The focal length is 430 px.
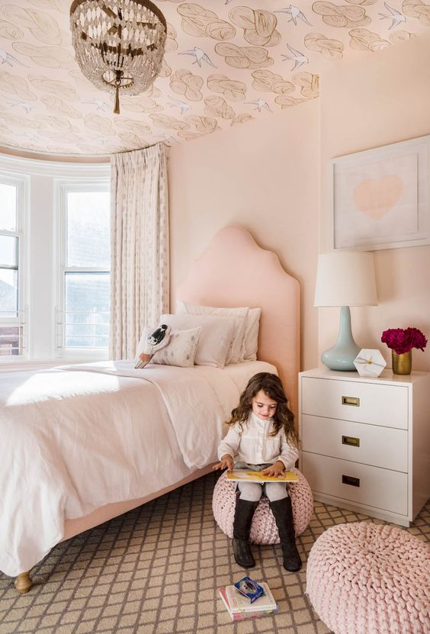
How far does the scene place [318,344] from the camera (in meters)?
2.95

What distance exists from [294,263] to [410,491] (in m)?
1.69

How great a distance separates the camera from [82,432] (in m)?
1.72

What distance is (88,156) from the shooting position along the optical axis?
421 cm

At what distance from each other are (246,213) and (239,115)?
2.42ft

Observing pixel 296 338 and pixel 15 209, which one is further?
pixel 15 209

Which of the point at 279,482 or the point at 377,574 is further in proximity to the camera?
the point at 279,482

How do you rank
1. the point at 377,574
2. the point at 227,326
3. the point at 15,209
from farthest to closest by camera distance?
the point at 15,209
the point at 227,326
the point at 377,574

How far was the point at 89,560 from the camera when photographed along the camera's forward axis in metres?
1.76

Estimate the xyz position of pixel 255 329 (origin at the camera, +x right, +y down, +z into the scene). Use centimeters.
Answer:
(29, 9, 308)

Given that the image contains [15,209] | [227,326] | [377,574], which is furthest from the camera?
[15,209]

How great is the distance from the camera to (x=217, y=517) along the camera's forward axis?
189 cm

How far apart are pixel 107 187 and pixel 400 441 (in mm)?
3576

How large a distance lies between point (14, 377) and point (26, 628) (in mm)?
1153

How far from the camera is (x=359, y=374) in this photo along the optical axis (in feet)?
7.45

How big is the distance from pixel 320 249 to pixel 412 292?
638 millimetres

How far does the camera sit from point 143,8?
1.82m

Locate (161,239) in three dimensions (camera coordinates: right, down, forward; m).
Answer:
(-0.48, -0.69, 3.90)

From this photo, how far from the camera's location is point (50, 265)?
169 inches

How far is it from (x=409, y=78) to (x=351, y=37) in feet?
1.33

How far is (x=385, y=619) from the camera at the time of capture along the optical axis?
3.74ft

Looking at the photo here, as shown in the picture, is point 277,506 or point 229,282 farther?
point 229,282

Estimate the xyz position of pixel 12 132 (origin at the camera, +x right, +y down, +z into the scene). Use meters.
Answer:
(-1.72, -1.57, 3.68)
